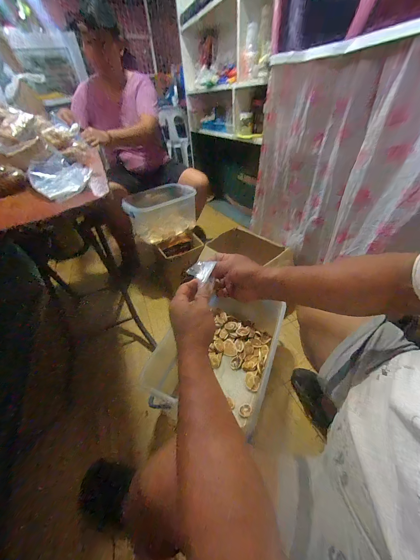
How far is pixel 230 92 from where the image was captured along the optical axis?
128.1 cm

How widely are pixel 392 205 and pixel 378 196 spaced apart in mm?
57

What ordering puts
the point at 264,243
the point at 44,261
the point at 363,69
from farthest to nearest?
the point at 264,243
the point at 44,261
the point at 363,69

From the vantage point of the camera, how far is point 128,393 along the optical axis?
2.747ft

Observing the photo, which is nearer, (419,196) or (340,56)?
(419,196)

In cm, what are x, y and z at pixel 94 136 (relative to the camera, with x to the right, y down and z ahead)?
(-43.3, -53.7, 82.4)

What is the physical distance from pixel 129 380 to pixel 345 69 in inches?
49.71

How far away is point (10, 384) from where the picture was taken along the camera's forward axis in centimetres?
68.1

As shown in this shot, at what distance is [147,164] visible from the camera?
3.911 feet

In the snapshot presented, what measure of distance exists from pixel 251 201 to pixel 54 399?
1860mm

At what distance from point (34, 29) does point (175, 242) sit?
149.6 cm

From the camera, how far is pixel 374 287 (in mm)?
364

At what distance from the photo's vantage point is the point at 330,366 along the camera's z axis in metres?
0.500

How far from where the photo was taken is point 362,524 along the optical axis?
267 mm

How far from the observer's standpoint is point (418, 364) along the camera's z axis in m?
0.288

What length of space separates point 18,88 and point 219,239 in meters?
1.425

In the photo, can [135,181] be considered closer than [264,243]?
No

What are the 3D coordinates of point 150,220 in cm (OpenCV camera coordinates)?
(-32.4, -32.7, 120.2)

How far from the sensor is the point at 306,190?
3.049ft

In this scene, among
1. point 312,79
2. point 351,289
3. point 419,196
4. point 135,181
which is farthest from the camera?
point 135,181

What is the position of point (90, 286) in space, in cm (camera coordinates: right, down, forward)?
(-56.0, 3.0, 103.4)

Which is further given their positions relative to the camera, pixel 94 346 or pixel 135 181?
pixel 135 181

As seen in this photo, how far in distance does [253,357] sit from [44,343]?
790 millimetres
